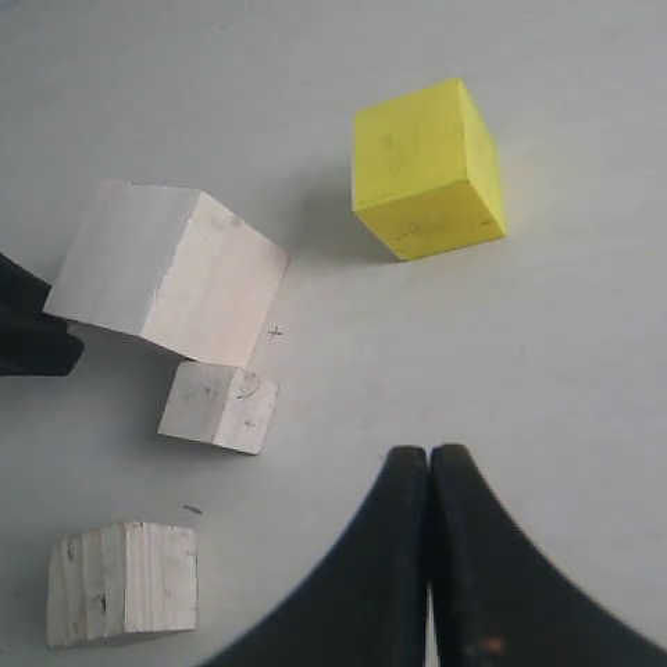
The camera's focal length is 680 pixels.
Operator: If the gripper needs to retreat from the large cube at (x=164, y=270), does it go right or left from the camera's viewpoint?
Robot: Right
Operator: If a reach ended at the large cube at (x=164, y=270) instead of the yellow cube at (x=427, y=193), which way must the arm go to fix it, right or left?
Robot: Right
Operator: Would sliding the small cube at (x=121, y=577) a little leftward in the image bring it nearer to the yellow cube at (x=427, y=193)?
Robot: No
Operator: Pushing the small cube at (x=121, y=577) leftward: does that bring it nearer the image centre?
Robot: No
